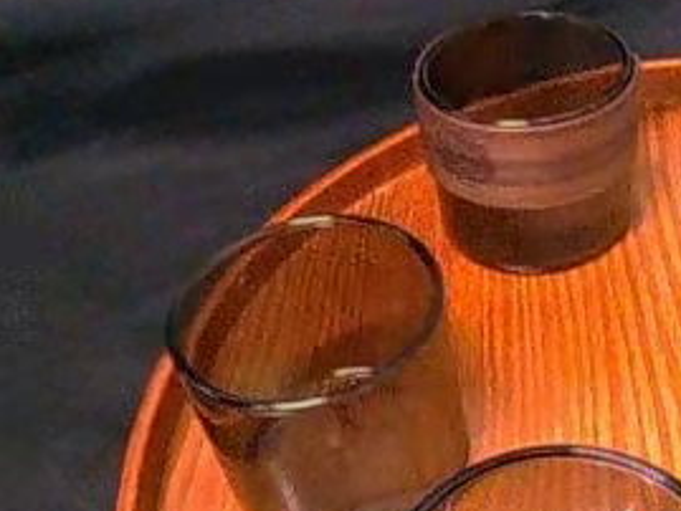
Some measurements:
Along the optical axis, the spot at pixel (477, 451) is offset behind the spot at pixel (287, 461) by four centimetres.
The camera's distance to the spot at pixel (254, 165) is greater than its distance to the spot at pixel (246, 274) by fourteen centimetres.
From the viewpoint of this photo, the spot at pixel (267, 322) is twenty-eight centimetres away.
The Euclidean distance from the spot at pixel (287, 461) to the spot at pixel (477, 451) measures six centimetres.
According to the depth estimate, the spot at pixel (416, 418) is twenty-four centimetres from the camera.
